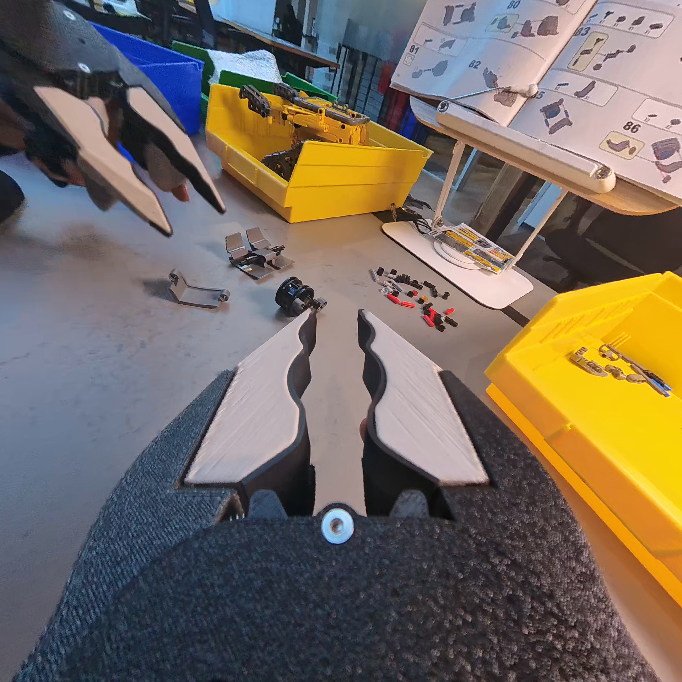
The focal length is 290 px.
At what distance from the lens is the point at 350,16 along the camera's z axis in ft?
13.786

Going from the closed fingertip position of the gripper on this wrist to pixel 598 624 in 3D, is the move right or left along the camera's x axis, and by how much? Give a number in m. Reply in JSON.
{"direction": "right", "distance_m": 0.039}

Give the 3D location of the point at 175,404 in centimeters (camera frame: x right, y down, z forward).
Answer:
(-10.5, 4.0, 18.2)

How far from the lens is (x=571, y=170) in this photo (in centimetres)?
28.8

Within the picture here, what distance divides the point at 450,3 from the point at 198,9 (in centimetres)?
346.5

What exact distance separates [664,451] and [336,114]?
1.715 feet

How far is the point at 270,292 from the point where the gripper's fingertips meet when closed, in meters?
0.152

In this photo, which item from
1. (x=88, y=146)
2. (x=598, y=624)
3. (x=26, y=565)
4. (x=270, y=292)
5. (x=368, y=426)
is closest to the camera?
(x=598, y=624)

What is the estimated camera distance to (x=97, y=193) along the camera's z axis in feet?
0.715

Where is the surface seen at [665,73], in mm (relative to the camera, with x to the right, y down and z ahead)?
(293, -242, 259)

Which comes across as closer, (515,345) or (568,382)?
(515,345)

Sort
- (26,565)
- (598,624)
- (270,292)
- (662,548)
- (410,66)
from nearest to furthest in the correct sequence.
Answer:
(598,624) → (26,565) → (662,548) → (270,292) → (410,66)

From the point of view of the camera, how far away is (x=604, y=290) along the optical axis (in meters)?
0.241

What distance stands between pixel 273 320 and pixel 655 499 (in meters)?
0.280

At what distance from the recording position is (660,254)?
152.9cm

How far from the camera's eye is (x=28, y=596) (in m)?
0.114

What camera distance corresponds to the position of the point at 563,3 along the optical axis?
28.5 centimetres

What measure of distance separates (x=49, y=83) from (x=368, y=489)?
0.325 m

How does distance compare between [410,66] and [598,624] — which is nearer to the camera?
[598,624]

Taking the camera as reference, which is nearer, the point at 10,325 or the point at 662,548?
the point at 662,548

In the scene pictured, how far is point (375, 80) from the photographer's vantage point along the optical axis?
4.361 m

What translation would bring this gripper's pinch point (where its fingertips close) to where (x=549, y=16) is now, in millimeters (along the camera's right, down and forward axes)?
(211, -314, 138)

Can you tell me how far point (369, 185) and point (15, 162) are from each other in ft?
1.397

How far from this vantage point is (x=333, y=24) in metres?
4.428

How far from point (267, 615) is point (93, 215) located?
1.273ft

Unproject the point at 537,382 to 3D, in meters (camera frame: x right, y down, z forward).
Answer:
(0.144, 0.030, 0.209)

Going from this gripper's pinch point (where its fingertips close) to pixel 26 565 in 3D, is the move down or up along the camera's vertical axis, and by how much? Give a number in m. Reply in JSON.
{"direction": "down", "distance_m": 0.108}
